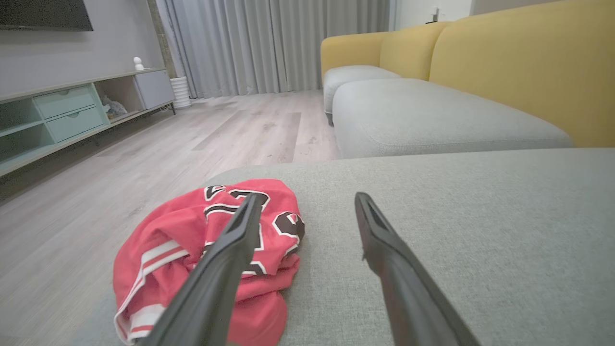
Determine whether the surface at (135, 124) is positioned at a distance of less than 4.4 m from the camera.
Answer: Yes
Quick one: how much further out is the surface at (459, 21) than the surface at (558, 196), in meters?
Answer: 0.95 m
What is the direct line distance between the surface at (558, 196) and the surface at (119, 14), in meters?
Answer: 3.52 m
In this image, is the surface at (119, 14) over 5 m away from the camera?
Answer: No
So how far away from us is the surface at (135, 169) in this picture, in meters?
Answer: 1.42 m
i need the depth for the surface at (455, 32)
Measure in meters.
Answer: 1.21 m
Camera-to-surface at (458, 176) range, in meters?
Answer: 0.34 m
